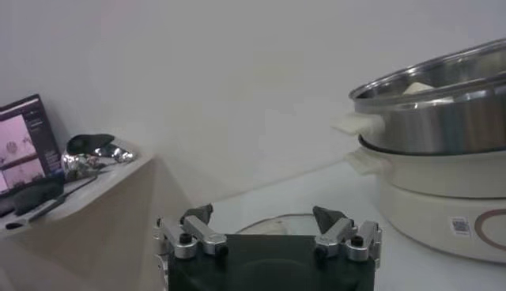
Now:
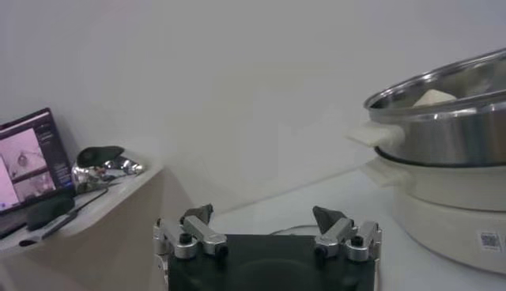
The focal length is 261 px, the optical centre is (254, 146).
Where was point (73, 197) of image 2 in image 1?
[62, 184]
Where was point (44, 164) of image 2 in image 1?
[34, 151]
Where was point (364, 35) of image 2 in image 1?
[356, 28]
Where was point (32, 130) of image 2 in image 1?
[21, 116]
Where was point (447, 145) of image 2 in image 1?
[423, 133]
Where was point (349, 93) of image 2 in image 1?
[340, 86]
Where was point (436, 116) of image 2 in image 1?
[416, 106]
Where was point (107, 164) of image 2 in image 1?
[98, 151]
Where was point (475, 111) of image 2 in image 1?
[452, 100]
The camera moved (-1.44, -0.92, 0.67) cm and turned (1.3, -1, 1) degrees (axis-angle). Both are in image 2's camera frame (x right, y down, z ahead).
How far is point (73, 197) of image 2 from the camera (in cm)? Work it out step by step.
Same point in image 1: (62, 184)
Lens distortion: small
With the camera's turn undone = (62, 184) rotated by (-1.3, 1, -1) degrees = (69, 193)
Shift in x = 69 - 73 = -4 px, too small to triangulate
Depth by eye ≈ 69.8 cm
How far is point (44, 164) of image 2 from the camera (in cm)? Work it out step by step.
Same point in image 1: (34, 151)
Lens distortion: small
With the camera's turn undone = (34, 151) rotated by (-1.3, 1, -1) degrees = (42, 161)
Shift in y = 161 - 164 = -3 px, too small to triangulate
Depth by eye ≈ 72.5 cm
